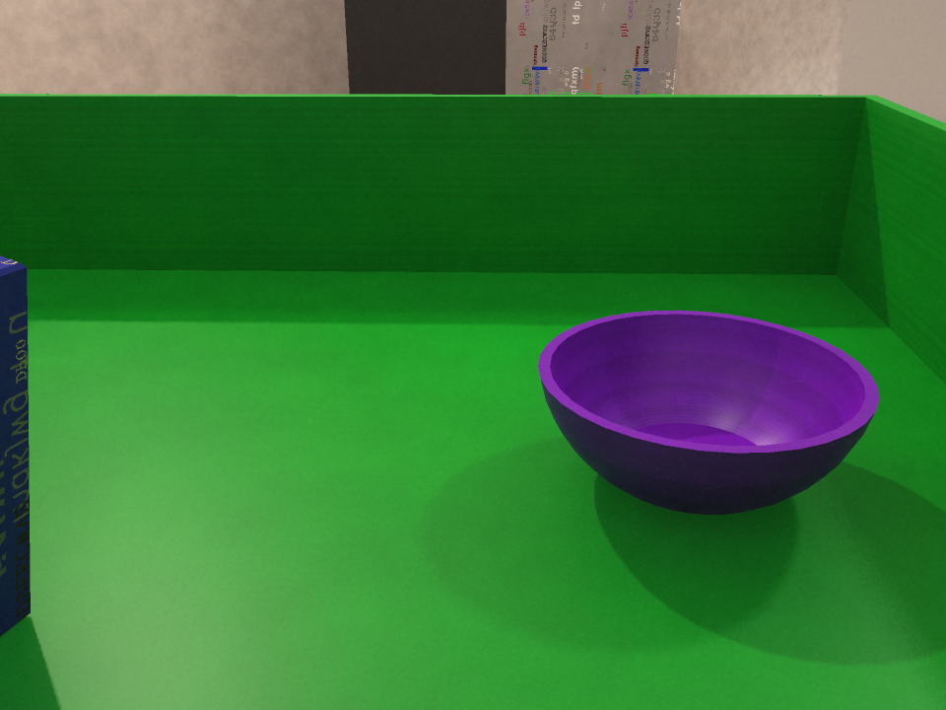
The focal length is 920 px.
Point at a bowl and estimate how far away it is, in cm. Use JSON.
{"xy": [706, 403], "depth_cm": 25.8}
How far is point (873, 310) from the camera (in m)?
0.34
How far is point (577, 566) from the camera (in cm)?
20.4
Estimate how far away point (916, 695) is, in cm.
16.8
